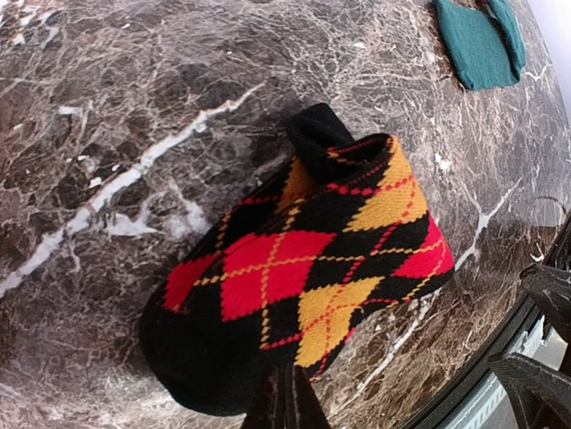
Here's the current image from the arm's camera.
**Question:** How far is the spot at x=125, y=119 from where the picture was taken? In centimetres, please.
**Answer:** 11.1 centimetres.

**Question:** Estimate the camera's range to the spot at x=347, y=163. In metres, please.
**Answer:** 0.104 metres.

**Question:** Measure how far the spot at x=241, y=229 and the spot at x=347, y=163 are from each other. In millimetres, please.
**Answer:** 49 millimetres.

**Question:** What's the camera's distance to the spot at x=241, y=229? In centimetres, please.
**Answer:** 12.1 centimetres.

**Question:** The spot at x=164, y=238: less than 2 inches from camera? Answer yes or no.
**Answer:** No.

